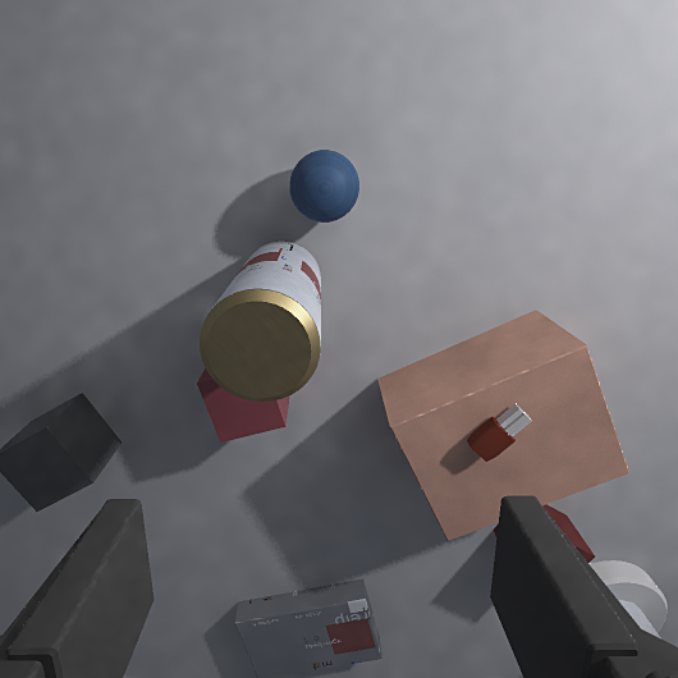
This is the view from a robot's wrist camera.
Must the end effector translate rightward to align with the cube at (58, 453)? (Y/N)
N
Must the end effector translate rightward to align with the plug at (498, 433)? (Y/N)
Y
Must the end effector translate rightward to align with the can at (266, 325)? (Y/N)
N
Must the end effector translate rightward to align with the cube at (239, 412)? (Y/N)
N
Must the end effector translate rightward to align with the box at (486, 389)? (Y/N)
Y
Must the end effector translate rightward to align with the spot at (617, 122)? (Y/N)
Y
